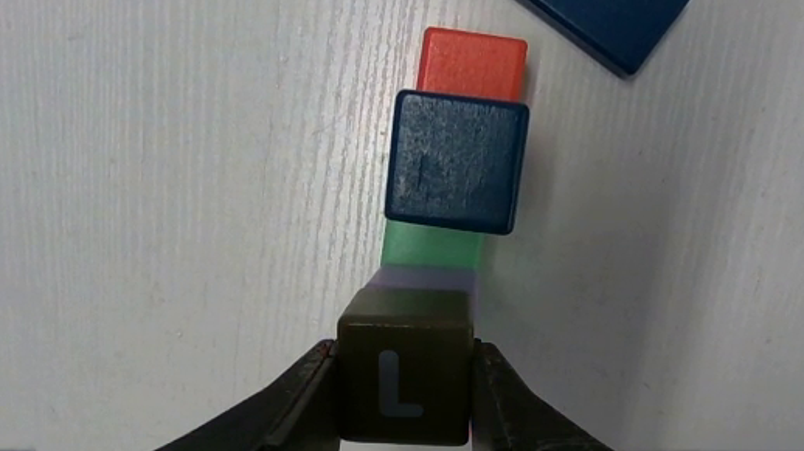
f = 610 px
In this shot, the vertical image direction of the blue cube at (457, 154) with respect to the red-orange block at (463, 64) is down.
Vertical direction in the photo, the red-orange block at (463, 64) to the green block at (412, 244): down.
